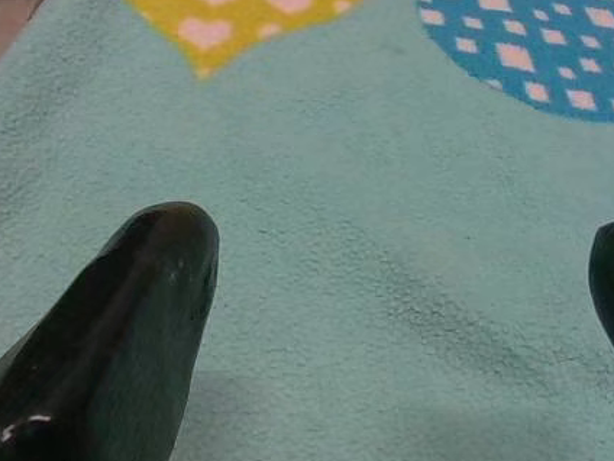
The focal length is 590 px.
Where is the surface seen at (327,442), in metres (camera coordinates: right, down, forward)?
(0.005, 0.049, 0.139)

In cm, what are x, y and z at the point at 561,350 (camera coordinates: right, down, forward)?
(7.1, 3.3, 15.9)

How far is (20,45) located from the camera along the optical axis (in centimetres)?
20.3

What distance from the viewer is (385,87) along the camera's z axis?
0.23 meters

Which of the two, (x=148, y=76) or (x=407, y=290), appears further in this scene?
(x=148, y=76)

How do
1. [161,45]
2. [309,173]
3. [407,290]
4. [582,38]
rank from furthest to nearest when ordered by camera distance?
[582,38] → [161,45] → [309,173] → [407,290]

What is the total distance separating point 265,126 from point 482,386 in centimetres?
10.9

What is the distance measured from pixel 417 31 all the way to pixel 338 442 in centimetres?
18.6

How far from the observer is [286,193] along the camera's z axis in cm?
18.5

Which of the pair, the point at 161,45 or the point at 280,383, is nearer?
the point at 280,383

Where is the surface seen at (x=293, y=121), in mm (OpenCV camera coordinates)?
(-4, -38, 206)

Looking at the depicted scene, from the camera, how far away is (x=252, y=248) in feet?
0.56

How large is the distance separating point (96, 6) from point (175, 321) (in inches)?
7.10

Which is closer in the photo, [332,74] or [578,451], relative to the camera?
[578,451]

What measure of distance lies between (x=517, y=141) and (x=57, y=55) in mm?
167

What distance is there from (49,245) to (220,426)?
6.6 cm

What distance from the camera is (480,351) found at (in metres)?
0.16

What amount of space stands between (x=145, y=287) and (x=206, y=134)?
0.423 feet

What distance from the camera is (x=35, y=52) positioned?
0.20 m

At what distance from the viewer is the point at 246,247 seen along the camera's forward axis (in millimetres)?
171

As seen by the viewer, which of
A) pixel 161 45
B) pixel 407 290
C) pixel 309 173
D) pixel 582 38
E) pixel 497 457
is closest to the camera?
pixel 497 457

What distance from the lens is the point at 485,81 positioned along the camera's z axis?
24.1 cm

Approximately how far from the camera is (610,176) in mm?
216
